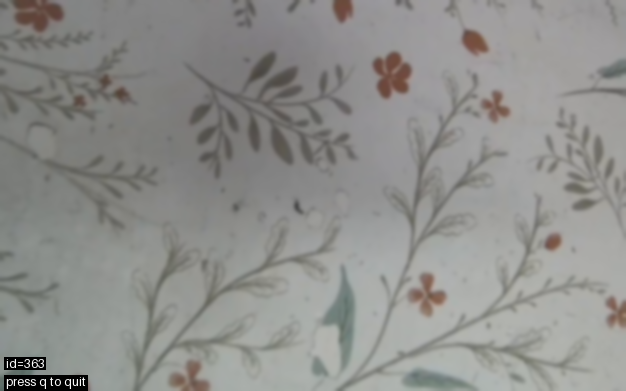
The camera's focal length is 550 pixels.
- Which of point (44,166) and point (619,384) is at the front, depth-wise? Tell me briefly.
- Point (44,166) is closest.
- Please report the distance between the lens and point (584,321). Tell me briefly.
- About 8.7 inches.
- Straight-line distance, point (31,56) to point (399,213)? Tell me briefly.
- Just about 5.4 inches.
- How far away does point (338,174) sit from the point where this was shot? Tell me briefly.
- I'd estimate 8.1 inches.
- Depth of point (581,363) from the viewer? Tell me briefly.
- The depth is 8.6 inches.
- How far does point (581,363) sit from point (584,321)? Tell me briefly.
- The distance is about 0.6 inches.
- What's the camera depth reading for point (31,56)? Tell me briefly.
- Around 7.5 inches.
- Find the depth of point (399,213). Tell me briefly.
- Close to 8.2 inches.
